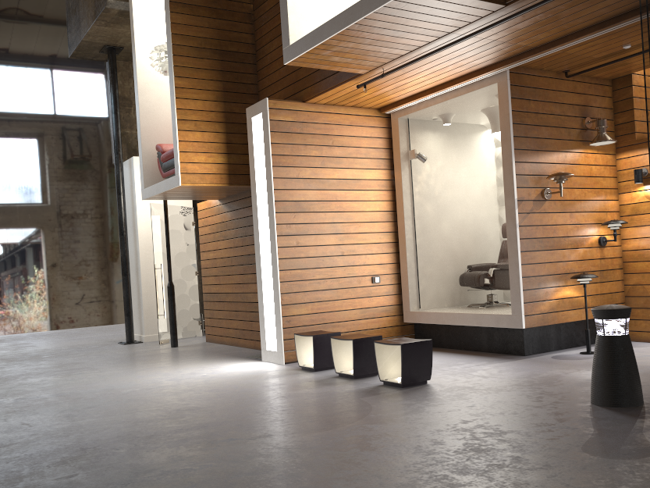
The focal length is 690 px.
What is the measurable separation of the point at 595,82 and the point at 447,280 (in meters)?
2.99

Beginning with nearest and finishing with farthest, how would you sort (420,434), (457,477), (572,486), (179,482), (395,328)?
1. (572,486)
2. (457,477)
3. (179,482)
4. (420,434)
5. (395,328)

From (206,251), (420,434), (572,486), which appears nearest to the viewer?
(572,486)

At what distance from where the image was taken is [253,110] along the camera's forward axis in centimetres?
834

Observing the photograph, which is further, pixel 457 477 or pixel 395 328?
pixel 395 328

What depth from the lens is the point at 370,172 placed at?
8.74m

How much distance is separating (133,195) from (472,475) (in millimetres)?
9810

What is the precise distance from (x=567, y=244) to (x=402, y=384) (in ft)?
9.36

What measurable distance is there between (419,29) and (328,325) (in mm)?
3723

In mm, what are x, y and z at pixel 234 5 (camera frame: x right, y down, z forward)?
(-1185, -3119, 9220)

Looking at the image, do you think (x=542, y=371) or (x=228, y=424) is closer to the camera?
(x=228, y=424)

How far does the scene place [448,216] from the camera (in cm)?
914

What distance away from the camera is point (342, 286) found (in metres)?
8.43

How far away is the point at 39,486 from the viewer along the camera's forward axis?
3.72 meters

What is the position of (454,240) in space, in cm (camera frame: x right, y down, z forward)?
(172, -5, 917)

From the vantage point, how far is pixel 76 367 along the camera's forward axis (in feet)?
29.5

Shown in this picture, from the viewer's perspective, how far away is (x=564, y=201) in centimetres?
756

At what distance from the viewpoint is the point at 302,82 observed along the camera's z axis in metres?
8.31

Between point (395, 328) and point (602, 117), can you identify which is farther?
point (395, 328)

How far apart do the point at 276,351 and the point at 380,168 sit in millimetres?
2671

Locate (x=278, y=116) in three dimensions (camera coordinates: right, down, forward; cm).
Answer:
(-53, -148, 812)

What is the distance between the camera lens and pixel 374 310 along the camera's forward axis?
865 centimetres

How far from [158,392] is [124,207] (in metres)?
6.09
